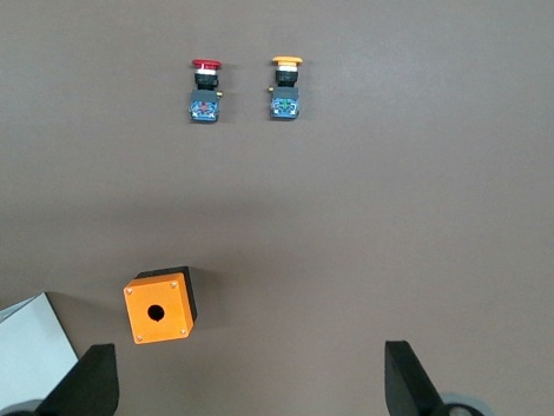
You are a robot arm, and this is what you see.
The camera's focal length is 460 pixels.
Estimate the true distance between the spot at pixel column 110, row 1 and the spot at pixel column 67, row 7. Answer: Approx. 2.3 in
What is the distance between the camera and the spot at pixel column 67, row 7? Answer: Approx. 23.1 in
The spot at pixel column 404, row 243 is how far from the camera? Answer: Approx. 24.8 in
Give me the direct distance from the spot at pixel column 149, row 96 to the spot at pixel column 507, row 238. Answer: Approx. 20.7 in
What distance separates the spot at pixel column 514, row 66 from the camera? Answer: Approx. 23.0 in
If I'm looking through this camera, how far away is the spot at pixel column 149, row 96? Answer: Approx. 23.8 in
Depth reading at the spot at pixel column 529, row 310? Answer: Approx. 25.3 in
